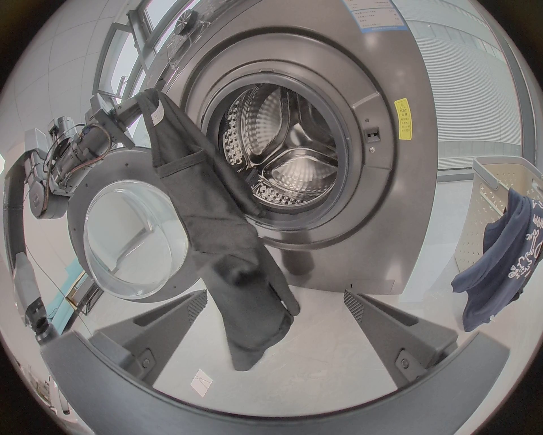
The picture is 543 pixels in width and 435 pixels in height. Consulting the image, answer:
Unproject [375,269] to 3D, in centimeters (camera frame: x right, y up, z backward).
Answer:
(25.4, -12.8, -30.2)

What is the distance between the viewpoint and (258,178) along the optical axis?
2.062ft

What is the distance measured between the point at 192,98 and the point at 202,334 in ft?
2.582

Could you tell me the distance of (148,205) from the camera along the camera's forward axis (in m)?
0.294

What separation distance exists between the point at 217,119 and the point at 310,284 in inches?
21.35

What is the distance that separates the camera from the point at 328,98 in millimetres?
157

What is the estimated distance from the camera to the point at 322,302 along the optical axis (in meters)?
0.440

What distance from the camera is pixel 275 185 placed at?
63.0 cm

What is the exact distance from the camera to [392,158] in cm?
16.4

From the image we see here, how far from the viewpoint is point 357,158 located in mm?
192

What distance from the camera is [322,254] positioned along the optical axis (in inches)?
13.67

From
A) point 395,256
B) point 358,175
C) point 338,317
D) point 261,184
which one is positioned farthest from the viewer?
point 261,184

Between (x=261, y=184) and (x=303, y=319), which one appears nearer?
(x=303, y=319)

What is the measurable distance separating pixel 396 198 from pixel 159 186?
1.601 feet

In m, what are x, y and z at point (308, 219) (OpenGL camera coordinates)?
(0.077, -0.006, -0.303)

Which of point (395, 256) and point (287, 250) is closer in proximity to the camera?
point (395, 256)

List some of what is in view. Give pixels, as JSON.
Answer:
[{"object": "cloth", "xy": [238, 254]}]

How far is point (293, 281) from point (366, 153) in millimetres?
464
